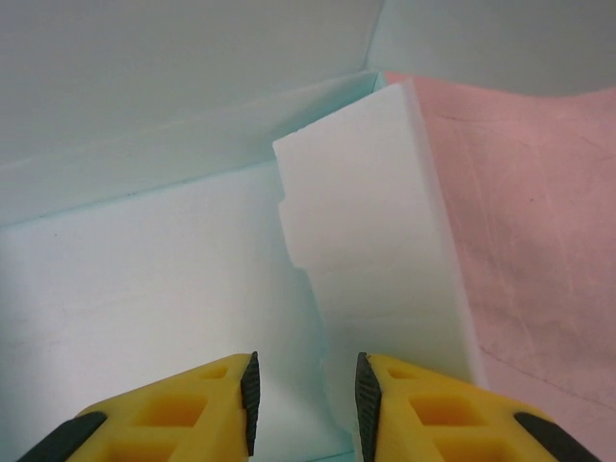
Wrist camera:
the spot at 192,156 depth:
12.3 cm
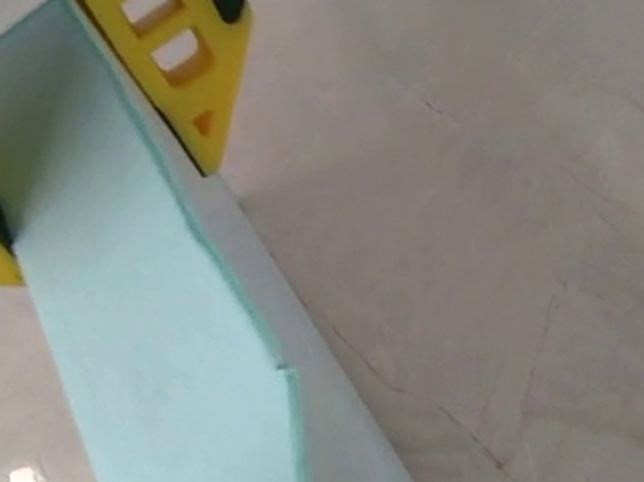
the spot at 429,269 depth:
24.9 cm
